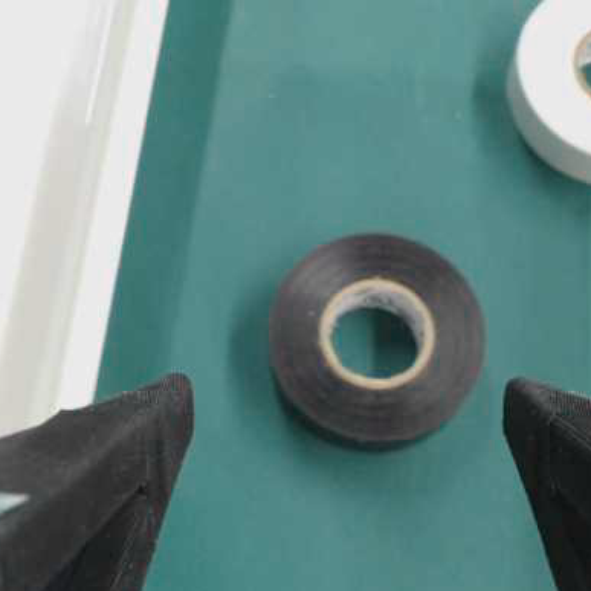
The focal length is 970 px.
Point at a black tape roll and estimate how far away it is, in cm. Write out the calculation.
Position in the image: (367, 271)
Edges: (285, 278), (463, 397)
Apparent span = sqrt((463 - 285)**2 + (397 - 278)**2) = 214 px
Physical span ~ 6.8 cm
Distance = focal length * physical span / apparent span = 970 * 6.8 / 214 = 30.8 cm
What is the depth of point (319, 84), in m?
0.356
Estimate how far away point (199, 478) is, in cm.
31.0
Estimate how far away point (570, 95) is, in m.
0.341
